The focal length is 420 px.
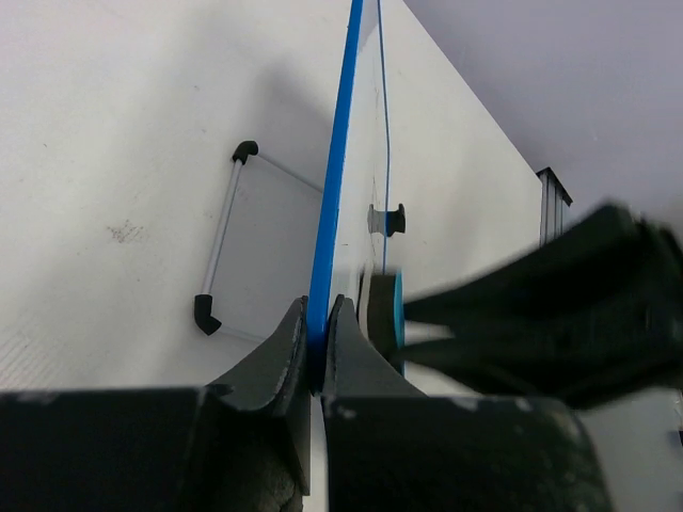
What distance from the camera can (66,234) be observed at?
9.02 inches

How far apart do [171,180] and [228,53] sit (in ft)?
0.488

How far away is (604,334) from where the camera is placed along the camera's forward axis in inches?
6.89

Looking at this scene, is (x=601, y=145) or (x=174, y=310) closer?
(x=174, y=310)

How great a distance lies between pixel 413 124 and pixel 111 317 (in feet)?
1.408

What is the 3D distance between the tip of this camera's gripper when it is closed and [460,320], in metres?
0.097

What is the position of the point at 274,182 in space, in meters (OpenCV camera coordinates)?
(-0.053, -0.064, 0.344)

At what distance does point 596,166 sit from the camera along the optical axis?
78.2cm

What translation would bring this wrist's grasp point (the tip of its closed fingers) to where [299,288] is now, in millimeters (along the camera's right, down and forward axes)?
(-26, 4, 173)

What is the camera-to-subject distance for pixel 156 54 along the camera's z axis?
0.310 m

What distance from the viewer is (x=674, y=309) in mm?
165

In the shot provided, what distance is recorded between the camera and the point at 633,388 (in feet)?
0.580

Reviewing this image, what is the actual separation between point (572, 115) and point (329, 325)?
0.798 meters

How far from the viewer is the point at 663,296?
6.69 inches

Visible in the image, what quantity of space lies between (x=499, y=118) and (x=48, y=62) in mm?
732

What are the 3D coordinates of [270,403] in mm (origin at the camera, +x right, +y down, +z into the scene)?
(-10, 21, 62)

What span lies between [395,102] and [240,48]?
22.0 cm

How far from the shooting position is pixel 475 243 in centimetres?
53.3

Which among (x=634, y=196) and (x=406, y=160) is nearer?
(x=406, y=160)

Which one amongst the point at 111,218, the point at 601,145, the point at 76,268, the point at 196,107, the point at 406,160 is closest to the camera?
the point at 76,268

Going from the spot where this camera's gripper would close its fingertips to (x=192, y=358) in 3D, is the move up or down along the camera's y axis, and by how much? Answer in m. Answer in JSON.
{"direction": "down", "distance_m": 0.042}

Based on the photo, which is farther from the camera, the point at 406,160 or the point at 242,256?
the point at 406,160

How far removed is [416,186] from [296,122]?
0.557ft

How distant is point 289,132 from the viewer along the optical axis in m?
0.376

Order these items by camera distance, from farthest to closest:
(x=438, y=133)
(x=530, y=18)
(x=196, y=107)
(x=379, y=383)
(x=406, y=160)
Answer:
(x=530, y=18) → (x=438, y=133) → (x=406, y=160) → (x=196, y=107) → (x=379, y=383)

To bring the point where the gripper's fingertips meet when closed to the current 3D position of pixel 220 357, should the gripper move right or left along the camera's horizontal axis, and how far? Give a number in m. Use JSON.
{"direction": "left", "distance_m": 0.070}

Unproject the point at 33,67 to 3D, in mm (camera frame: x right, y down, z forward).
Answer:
(-183, -116, 249)
